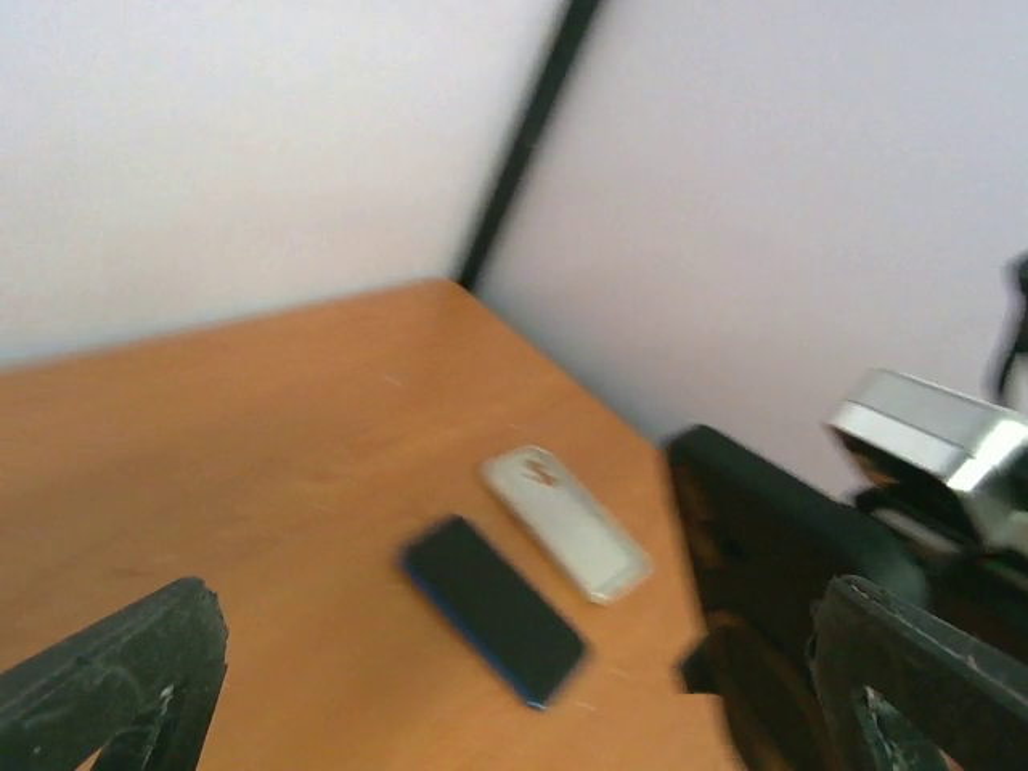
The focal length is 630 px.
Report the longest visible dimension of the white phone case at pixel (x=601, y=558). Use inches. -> 6.3 inches.
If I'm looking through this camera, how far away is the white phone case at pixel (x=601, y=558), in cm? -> 53.1 centimetres.
